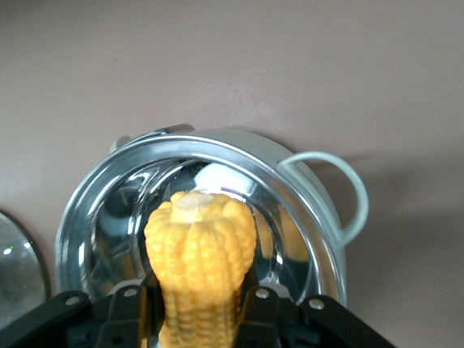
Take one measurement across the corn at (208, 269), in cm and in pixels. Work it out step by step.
True size ~ 3.9 cm
Endpoints: (153, 269), (248, 269)
Size in the image = 248 - 153 = 95 px
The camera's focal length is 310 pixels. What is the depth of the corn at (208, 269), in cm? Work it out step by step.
Distance from the camera = focal length * true size / size in the image = 310 * 3.9 / 95 = 12.7 cm
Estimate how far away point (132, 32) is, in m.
0.382
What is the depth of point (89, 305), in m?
0.110
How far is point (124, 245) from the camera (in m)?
0.312
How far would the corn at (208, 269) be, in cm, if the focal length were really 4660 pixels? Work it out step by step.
Distance from the camera = focal length * true size / size in the image = 4660 * 3.9 / 95 = 191.3 cm
